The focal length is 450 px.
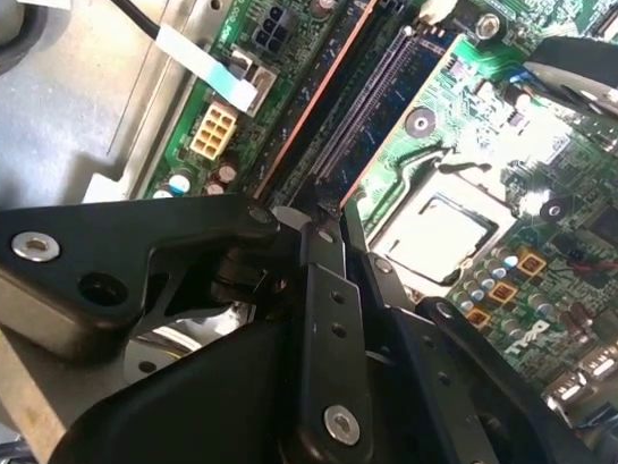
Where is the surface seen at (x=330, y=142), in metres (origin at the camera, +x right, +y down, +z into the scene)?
(0.008, -0.033, 0.164)

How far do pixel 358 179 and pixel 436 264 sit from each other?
0.070 metres

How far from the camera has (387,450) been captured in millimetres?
70

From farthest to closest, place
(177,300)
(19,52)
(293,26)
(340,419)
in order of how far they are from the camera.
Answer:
(19,52) → (293,26) → (177,300) → (340,419)

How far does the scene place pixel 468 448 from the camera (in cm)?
6.7

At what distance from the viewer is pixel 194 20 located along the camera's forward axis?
0.533 ft

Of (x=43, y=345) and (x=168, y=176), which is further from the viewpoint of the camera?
(x=168, y=176)

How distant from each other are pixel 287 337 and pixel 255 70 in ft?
0.338

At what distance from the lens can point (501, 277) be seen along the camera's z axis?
8.11 inches

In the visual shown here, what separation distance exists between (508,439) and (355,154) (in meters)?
0.101

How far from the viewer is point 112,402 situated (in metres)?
0.059

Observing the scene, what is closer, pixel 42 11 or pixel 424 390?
pixel 424 390

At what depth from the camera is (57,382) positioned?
0.207ft

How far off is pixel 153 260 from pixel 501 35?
0.144m

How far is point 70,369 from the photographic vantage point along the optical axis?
66mm

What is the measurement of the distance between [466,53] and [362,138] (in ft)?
0.162

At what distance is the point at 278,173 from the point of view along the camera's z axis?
17.2 cm

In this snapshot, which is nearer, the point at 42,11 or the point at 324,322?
the point at 324,322

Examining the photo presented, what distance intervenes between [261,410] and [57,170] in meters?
0.173

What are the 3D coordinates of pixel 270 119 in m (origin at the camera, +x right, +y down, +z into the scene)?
(-0.014, -0.042, 0.167)

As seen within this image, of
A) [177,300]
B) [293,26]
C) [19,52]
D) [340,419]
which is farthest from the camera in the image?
[19,52]

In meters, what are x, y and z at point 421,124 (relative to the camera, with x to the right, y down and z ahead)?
(0.043, -0.042, 0.173)

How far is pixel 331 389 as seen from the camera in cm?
6.8
